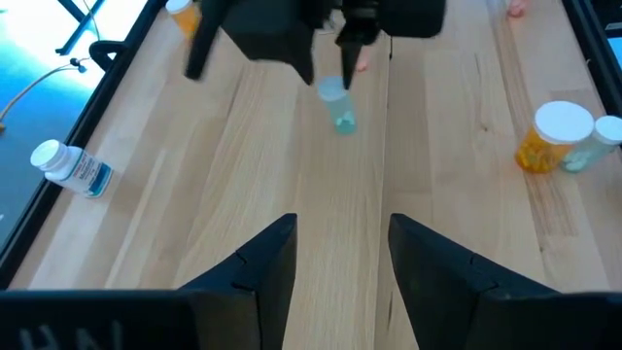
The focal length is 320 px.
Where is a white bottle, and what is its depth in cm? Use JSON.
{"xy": [74, 170], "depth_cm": 40.4}
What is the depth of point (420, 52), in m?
0.451
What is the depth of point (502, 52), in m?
0.421
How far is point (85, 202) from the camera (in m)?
0.447
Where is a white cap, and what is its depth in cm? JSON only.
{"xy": [565, 121], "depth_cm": 28.3}
